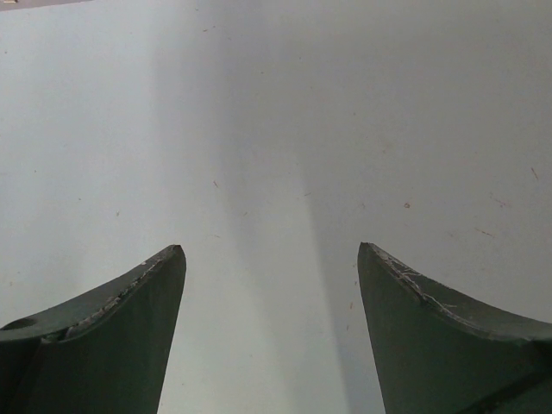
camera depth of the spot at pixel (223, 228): 27 centimetres
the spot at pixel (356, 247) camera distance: 27 centimetres
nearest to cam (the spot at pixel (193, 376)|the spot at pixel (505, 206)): The spot at pixel (193, 376)
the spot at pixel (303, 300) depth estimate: 26 centimetres
